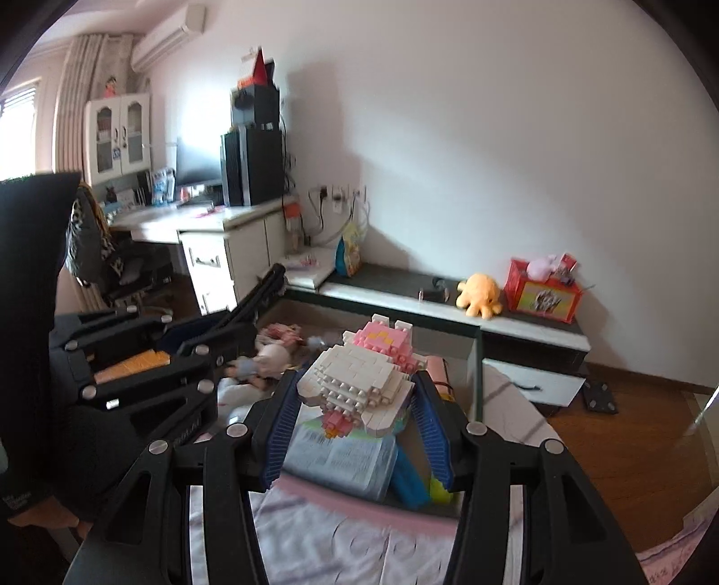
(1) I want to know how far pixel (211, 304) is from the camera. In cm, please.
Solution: 118.8 centimeters
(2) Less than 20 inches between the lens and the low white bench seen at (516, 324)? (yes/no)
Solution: no
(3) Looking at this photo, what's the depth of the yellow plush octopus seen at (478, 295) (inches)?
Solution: 39.2 inches
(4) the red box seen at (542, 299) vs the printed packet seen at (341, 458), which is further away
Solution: the red box
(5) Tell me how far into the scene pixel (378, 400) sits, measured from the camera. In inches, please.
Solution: 3.9 inches
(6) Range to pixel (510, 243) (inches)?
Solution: 43.8 inches
